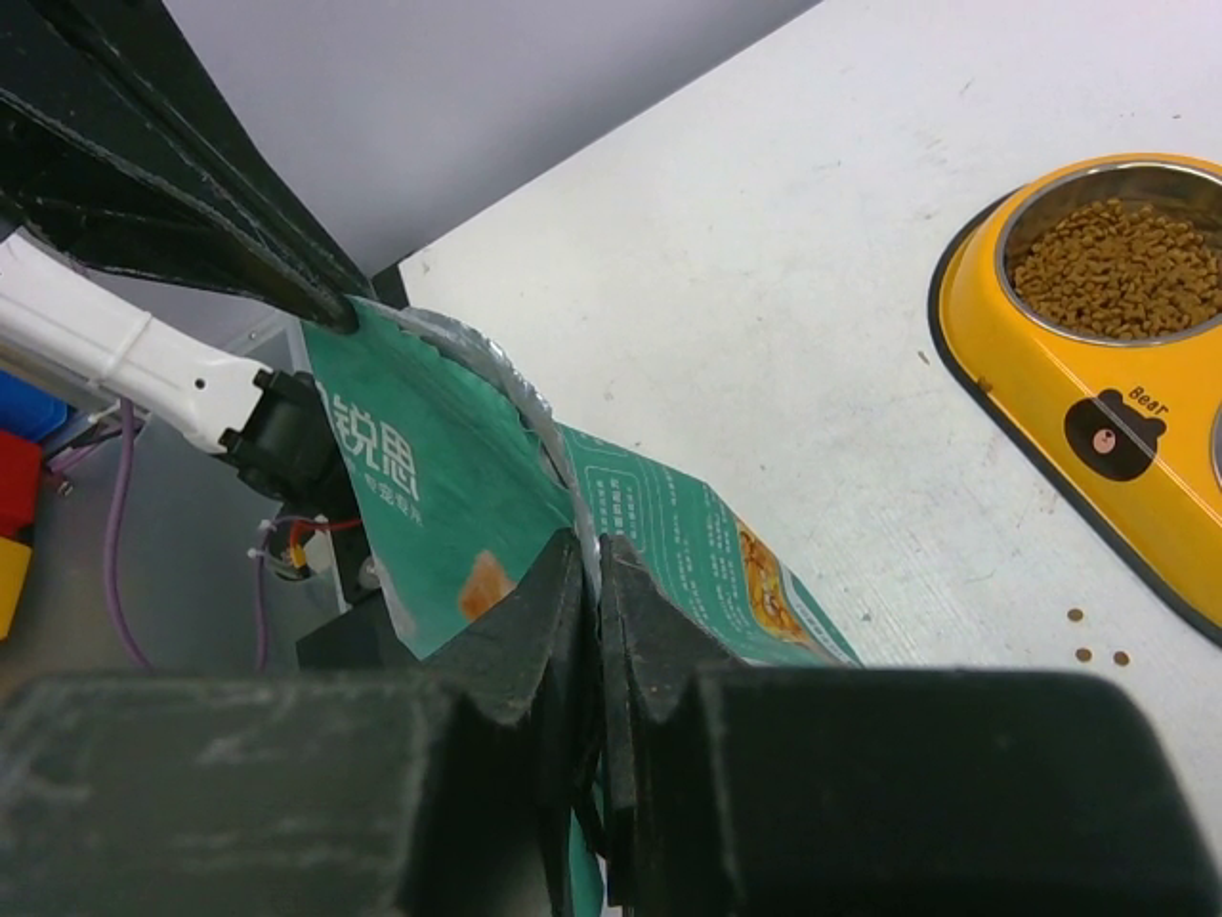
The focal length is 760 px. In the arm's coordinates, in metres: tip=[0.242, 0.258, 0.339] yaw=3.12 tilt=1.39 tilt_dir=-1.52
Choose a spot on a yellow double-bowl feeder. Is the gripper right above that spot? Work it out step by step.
Yellow double-bowl feeder: pixel (1117, 419)
Going straight down, the gripper lands at: (592, 550)
Gap right in the picture ≈ 0.190 m
Gap up in the picture ≈ 0.160 m
Picture right, in the arm's axes = (cos(yaw), sin(yaw)) = (cos(3.12), sin(3.12)) = (-1.000, 0.022)
Picture up, in the arm's axes = (-sin(yaw), cos(yaw)) = (-0.022, -1.000)
Move = gap right × picture right + gap up × picture up = 0.190 × (-1.000, 0.022) + 0.160 × (-0.022, -1.000) = (-0.194, -0.156) m
Goal = tip + move = (0.242, 0.258) + (-0.194, -0.156) = (0.048, 0.102) m
Distance to move = √((-0.194)² + (-0.156)²) = 0.249 m
Lined up (within 0.02 m)? 0.249 ≥ 0.02, so no
